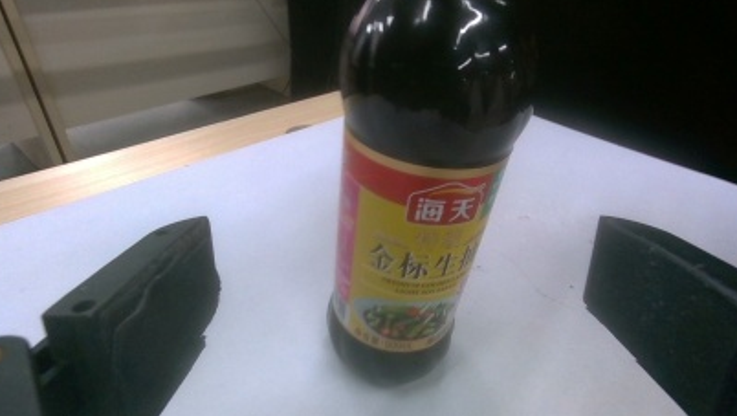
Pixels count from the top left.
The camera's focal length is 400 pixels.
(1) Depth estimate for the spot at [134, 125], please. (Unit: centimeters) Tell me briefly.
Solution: The z-distance from the camera to the spot at [134, 125] is 143.0 centimeters.
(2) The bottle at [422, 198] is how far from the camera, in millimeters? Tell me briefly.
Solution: The bottle at [422, 198] is at a depth of 130 millimeters.
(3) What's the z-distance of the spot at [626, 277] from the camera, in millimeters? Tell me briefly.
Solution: Along the camera's viewing axis, the spot at [626, 277] is 83 millimeters out.
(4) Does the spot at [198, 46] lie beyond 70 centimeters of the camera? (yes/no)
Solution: yes
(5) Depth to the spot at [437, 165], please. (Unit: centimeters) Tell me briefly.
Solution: The z-distance from the camera to the spot at [437, 165] is 12.3 centimeters.
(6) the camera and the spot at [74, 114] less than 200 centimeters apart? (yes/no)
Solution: yes
